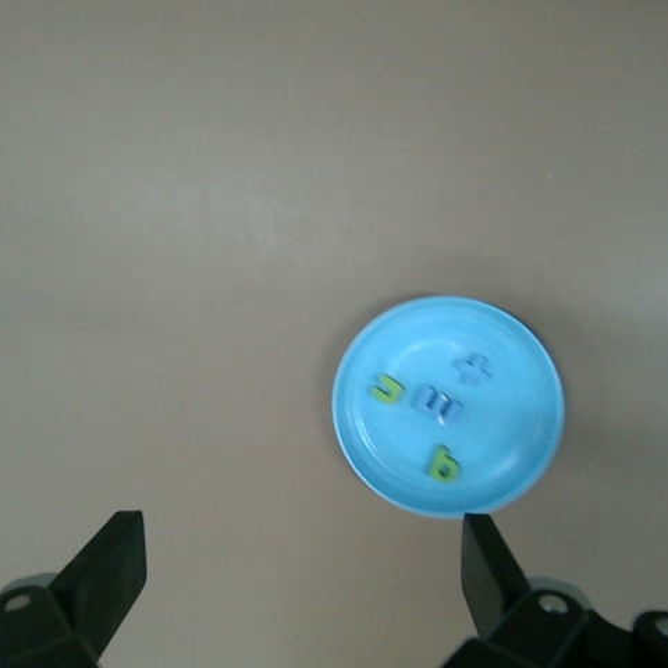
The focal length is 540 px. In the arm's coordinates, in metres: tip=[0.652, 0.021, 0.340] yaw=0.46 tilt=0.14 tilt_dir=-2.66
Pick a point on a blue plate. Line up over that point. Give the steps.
Blue plate: pixel (448, 400)
Spot straight below the gripper: (379, 373)
Error right in the picture: about 0.064 m
Error up in the picture: about -0.025 m
Picture right, in the arm's axes = (cos(yaw), sin(yaw)) = (cos(0.46), sin(0.46)) = (0.896, 0.444)
Picture up, in the arm's axes = (-sin(yaw), cos(yaw)) = (-0.444, 0.896)
Move = error right * picture right + error up * picture up = 0.064 * (0.896, 0.444) + (-0.025) * (-0.444, 0.896) = (0.068, 0.006) m
Goal = tip + move = (0.652, 0.021) + (0.068, 0.006) = (0.720, 0.027) m
Distance to move = sqrt(0.068^2 + 0.006^2) = 0.068 m
Lined up already (within 0.02 m)? 0.068 >= 0.02, so no
